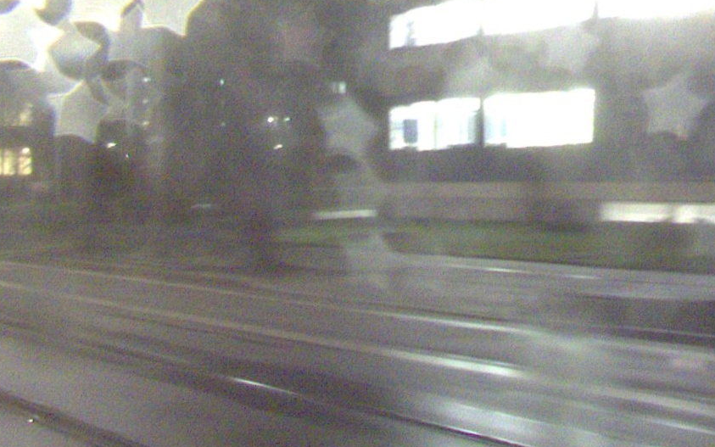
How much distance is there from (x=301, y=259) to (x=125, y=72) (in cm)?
2385

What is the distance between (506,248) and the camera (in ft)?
53.2

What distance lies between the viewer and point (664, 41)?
2143 centimetres

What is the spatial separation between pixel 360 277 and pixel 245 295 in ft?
7.14

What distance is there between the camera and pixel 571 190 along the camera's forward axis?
77.8ft

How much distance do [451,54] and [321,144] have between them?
910cm

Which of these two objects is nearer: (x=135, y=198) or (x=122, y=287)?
(x=122, y=287)

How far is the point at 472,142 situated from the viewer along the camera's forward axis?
86.3ft

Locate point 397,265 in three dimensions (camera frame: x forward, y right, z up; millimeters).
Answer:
(14024, 672, -667)

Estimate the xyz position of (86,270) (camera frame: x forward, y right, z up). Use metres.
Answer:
(14.83, -4.55, -0.74)

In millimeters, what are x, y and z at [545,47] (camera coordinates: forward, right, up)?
(24044, 5492, 4978)

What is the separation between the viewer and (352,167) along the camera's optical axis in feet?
119

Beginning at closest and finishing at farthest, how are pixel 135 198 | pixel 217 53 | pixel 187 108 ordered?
1. pixel 135 198
2. pixel 187 108
3. pixel 217 53

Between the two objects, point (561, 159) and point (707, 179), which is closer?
point (707, 179)

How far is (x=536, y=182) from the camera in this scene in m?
24.5

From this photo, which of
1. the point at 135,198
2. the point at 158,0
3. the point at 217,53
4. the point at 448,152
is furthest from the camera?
the point at 217,53

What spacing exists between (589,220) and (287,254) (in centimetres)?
831

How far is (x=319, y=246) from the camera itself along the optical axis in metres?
18.1

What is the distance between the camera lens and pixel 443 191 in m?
27.1

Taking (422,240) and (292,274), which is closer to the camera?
(292,274)

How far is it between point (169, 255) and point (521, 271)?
21.6 ft

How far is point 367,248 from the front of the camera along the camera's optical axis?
17.5 metres

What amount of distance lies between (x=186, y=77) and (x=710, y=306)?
70040 millimetres
